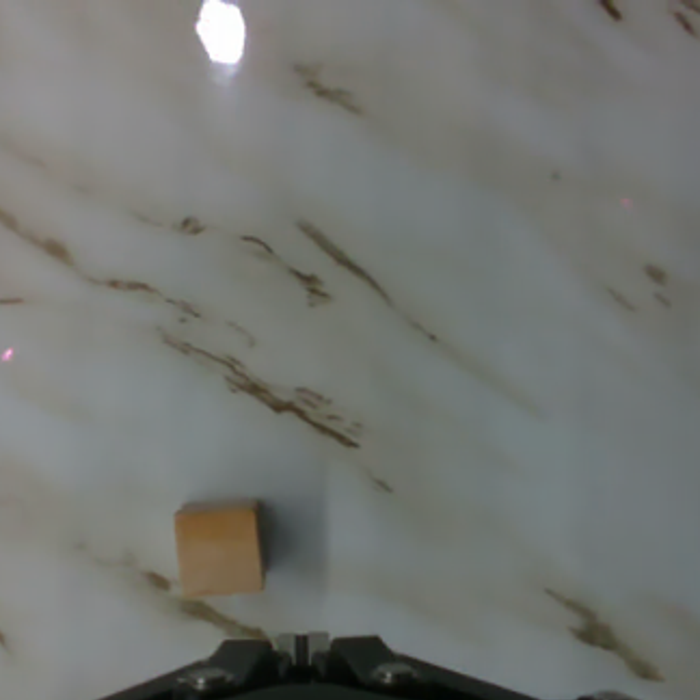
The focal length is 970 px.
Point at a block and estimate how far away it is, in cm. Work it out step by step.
Pixel: (214, 526)
Opposite edges: (215, 504), (222, 592)
Apparent size = sqrt((222 - 215)^2 + (592 - 504)^2) = 88 px
Actual size ≈ 3.1 cm
Depth = focal length * actual size / apparent size = 970 * 3.1 / 88 = 34.2 cm
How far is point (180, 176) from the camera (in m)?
0.38
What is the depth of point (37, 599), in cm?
37.7
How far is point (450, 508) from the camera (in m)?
0.38
